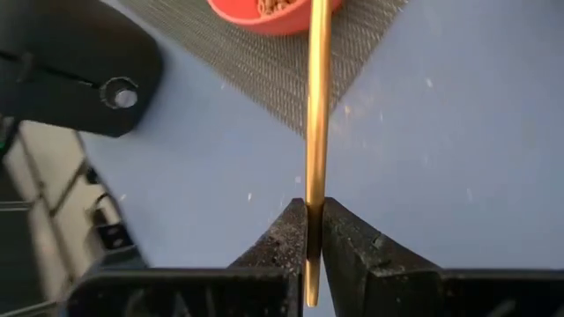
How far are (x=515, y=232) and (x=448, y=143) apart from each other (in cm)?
7.4

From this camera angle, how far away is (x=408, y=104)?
233 mm

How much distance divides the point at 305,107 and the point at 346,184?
0.09 meters

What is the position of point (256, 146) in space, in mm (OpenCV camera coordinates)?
(-30, -14, 313)

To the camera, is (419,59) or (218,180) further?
(218,180)

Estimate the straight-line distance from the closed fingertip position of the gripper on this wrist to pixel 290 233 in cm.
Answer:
3.7

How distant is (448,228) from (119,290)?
230 millimetres

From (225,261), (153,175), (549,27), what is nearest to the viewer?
(549,27)

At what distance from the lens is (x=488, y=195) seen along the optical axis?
0.20 m

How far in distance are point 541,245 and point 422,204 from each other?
0.240 feet

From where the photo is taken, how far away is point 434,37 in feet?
0.74

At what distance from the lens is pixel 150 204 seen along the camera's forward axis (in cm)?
40.1

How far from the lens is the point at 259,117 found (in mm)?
314

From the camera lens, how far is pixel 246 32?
0.33 meters

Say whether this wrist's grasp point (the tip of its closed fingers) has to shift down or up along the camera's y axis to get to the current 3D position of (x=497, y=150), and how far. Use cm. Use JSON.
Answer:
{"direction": "up", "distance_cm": 2.5}

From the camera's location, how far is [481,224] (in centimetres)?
20.0

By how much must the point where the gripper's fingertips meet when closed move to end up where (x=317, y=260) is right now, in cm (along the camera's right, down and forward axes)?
(0.2, 1.7, -0.9)

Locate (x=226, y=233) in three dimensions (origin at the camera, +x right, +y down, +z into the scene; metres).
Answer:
(-0.065, 0.085, 0.324)

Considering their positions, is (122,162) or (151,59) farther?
(122,162)

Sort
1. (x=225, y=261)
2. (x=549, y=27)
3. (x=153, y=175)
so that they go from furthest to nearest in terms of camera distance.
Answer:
(x=153, y=175), (x=225, y=261), (x=549, y=27)

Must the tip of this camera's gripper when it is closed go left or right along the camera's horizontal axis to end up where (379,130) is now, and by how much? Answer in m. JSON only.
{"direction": "right", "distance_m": 0.072}

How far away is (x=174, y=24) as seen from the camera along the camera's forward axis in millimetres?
401

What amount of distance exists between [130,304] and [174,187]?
0.36 m

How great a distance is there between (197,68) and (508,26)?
12.77 inches

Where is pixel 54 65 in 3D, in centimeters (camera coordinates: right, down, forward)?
(-21.8, -9.0, 26.7)

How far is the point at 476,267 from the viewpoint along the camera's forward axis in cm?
20.0
